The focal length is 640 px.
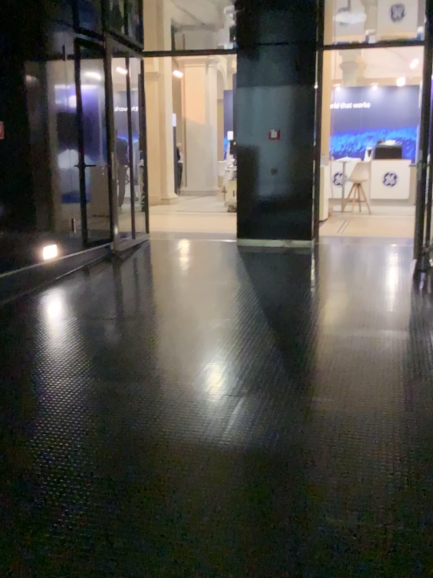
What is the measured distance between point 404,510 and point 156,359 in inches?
86.6

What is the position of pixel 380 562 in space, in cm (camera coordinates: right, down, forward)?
(61, 102, 239)

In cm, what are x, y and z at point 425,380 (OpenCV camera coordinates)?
(132, 58, 400)

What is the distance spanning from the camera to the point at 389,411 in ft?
11.9

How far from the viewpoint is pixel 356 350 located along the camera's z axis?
457cm

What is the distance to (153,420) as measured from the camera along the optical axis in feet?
11.8

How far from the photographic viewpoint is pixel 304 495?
2.81 m

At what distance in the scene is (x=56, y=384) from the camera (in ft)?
13.5

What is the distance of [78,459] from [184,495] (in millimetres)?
622

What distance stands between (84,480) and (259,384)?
1391 mm

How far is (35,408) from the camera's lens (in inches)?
149

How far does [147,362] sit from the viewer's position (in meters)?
4.44

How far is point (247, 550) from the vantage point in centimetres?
248

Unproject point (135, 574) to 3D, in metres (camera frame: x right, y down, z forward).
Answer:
(-0.30, 1.05, 2.39)

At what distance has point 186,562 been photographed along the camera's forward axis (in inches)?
95.1
